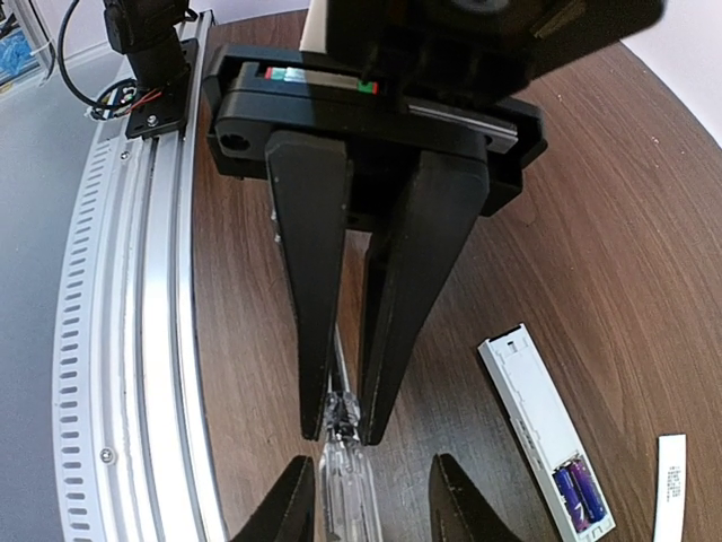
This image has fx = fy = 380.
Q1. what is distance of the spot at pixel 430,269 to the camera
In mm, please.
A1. 93

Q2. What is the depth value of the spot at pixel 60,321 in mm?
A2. 237

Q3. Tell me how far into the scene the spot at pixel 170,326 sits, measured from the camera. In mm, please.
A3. 244

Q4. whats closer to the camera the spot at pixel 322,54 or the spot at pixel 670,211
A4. spot at pixel 322,54

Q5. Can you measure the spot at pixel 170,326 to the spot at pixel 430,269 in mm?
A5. 219

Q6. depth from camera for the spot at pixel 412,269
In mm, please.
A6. 92

